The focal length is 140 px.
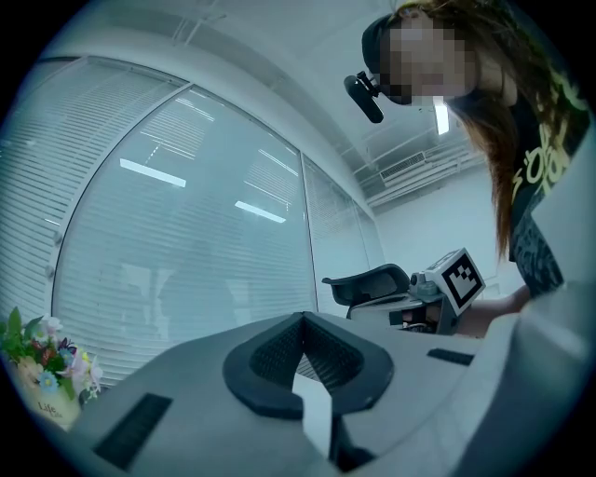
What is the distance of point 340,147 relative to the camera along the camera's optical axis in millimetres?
2282

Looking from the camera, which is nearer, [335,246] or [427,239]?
[335,246]

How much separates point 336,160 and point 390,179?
110.2 cm

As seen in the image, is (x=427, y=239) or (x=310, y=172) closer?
(x=310, y=172)

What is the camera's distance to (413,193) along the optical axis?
239.4 cm

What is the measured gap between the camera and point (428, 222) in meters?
2.123

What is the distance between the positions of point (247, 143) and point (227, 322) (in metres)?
0.962

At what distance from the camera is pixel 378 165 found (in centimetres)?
249.2

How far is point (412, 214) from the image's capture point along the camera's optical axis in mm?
2359

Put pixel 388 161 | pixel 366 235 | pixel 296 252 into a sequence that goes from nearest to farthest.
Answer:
pixel 296 252 → pixel 366 235 → pixel 388 161

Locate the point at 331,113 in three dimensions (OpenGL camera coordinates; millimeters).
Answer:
(486, 1847, -1630)

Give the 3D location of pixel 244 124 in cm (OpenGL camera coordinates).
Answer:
(-38.7, 81.4, -80.0)

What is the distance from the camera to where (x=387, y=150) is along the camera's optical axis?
2.181 m

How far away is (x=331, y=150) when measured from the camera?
2.114m

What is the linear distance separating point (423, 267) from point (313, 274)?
2520mm

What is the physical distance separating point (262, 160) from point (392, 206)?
2914 mm

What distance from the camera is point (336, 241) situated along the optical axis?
1.154 metres
